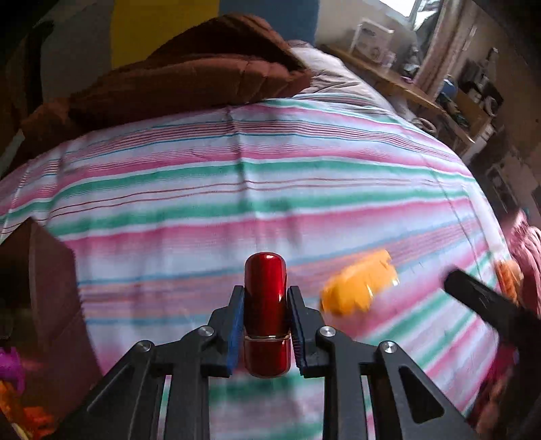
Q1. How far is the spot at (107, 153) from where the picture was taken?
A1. roughly 18.1 cm

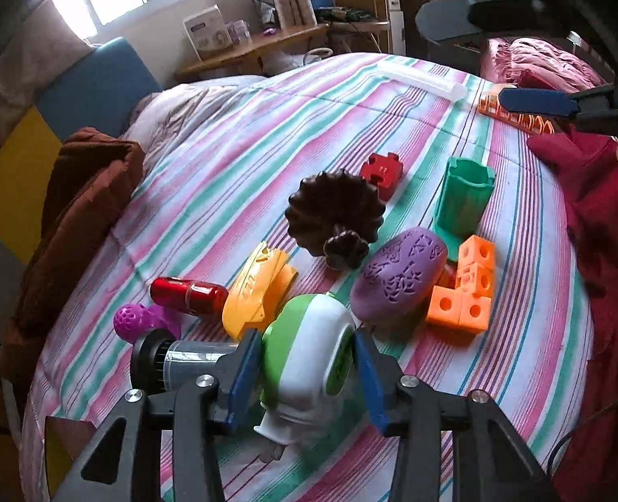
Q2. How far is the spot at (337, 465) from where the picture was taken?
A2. roughly 10.3 cm

